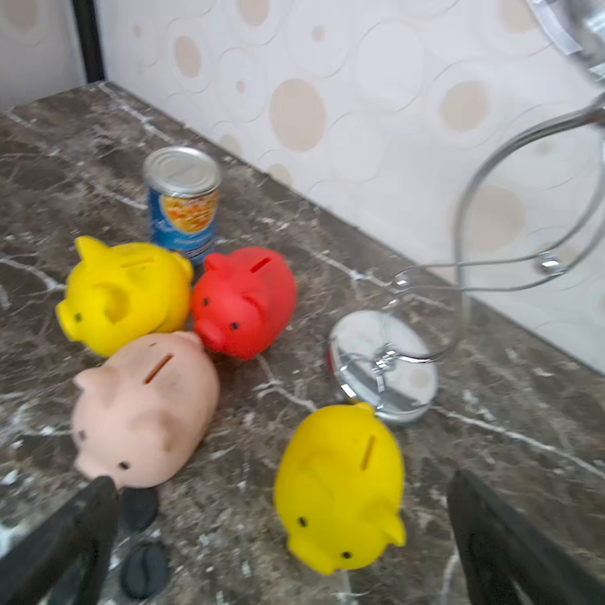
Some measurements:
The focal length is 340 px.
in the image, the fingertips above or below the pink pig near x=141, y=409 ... Below.
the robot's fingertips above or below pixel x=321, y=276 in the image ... Below.
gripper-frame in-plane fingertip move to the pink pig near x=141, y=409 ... Left 10.0 cm, down 8.3 cm.
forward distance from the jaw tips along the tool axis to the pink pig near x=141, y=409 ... 11.9 cm.
